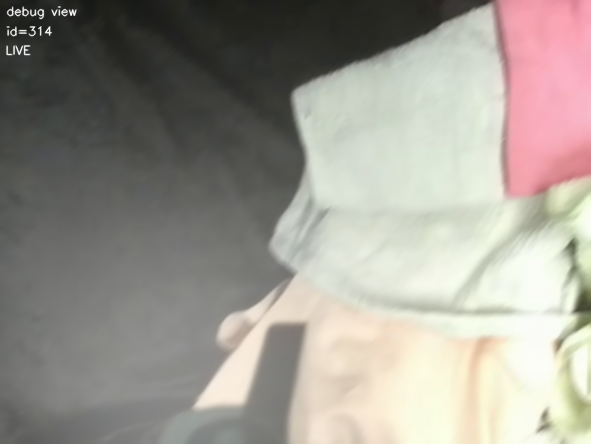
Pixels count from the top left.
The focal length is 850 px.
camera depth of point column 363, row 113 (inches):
17.9
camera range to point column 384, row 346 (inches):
19.2
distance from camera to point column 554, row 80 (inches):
17.5
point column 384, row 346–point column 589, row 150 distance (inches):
6.2
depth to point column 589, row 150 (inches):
17.5
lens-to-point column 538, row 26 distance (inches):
17.8
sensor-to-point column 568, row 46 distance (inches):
17.5
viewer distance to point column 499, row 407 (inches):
19.3
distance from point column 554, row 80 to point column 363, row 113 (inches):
4.1
